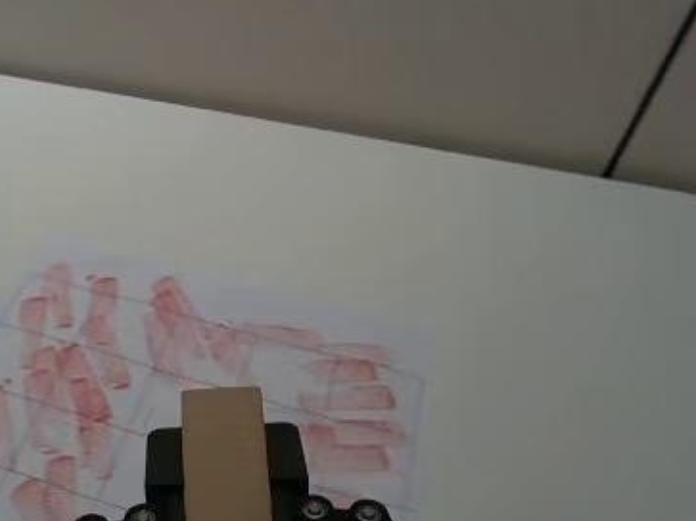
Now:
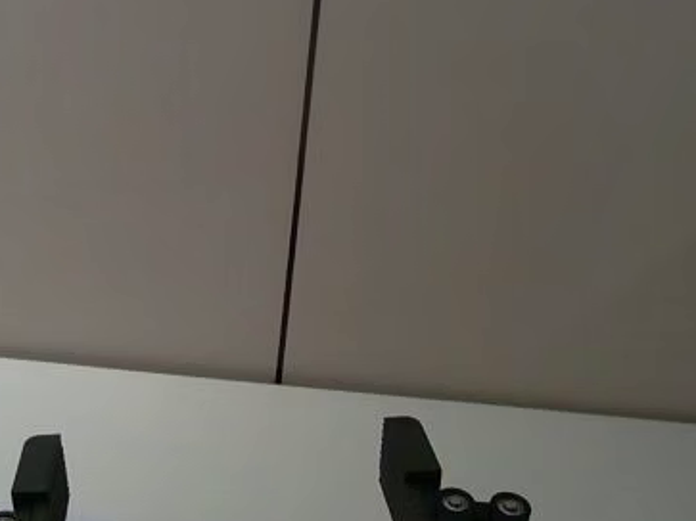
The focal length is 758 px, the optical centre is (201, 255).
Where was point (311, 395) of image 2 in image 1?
[658, 197]
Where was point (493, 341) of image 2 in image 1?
out of view
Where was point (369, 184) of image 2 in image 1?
out of view
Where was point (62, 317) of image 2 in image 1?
[350, 76]
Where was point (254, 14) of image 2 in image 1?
out of view
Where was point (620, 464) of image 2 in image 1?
out of view
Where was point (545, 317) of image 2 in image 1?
out of view
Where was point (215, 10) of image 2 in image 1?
out of view
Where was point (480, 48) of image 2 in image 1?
out of view
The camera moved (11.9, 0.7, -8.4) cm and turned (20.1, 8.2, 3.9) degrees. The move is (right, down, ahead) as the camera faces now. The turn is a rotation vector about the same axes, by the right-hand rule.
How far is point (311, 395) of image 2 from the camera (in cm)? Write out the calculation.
Same point in image 1: (658, 197)
Lens distortion: small
Without the rotation = (658, 197) rotated by (-20.1, -8.2, -3.9) degrees = (535, 436)
Parallax in x = 535 − 311 = 224 px
Pixels from centre = 535 − 201 = 334 px
Depth = (focal length × move right − pixels from centre × move ahead) ÷ parallax = (758 × 11.9 − 334 × (-8.4)) ÷ 224 = (9020.2 − (-2805.6)) ÷ 224 = 11825.8 ÷ 224 = 52.8 cm
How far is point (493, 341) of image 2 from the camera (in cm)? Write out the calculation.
Same point in image 1: out of view, so can't triangulate
Depth by eye ≈ 51.7 cm
